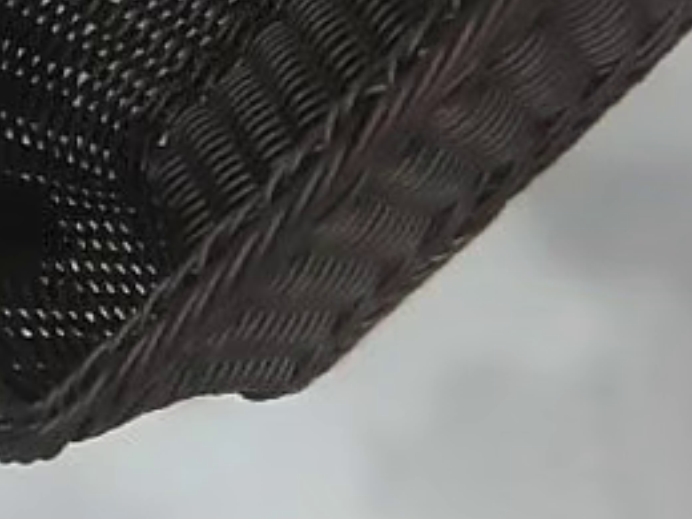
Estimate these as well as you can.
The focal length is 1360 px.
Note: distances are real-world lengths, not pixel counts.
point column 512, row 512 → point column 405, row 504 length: 0.037 m.
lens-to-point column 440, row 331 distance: 0.413 m.
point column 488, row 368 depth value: 0.398 m.
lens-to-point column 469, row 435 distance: 0.395 m.
